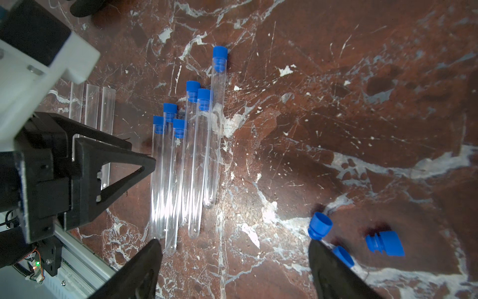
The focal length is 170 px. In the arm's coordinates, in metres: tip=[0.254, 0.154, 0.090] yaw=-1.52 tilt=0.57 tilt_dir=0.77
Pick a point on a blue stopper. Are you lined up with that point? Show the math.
Blue stopper: at (321, 224)
Where the gripper would land: (266, 200)
Gap right in the picture ~ 0.049 m
Gap up in the picture ~ -0.009 m
Picture right, in the arm's axes = (cos(yaw), sin(yaw)) = (cos(-1.52), sin(-1.52)) = (0.051, -0.999)
Picture up, in the arm's axes = (-sin(yaw), cos(yaw)) = (0.999, 0.051)
Move = gap right * picture right + gap up * picture up = 0.049 * (0.051, -0.999) + (-0.009) * (0.999, 0.051) = (-0.006, -0.049) m
Target = tip + move = (0.254, 0.154) + (-0.006, -0.049) = (0.248, 0.105) m
Distance to move = sqrt((-0.006)**2 + (-0.049)**2) = 0.049 m
Lined up (within 0.02 m)? 0.049 >= 0.02, so no
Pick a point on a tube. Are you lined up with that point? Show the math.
Tube: at (219, 51)
Where the gripper would land: (266, 200)
Gap right in the picture ~ -0.045 m
Gap up in the picture ~ 0.139 m
Picture right, in the arm's axes = (cos(yaw), sin(yaw)) = (cos(-1.52), sin(-1.52)) = (0.051, -0.999)
Picture up, in the arm's axes = (-sin(yaw), cos(yaw)) = (0.999, 0.051)
Move = gap right * picture right + gap up * picture up = -0.045 * (0.051, -0.999) + 0.139 * (0.999, 0.051) = (0.137, 0.052) m
Target = tip + move = (0.254, 0.154) + (0.137, 0.052) = (0.391, 0.206) m
Distance to move = sqrt(0.137**2 + 0.052**2) = 0.147 m
Lined up (within 0.02 m)? 0.147 >= 0.02, so no
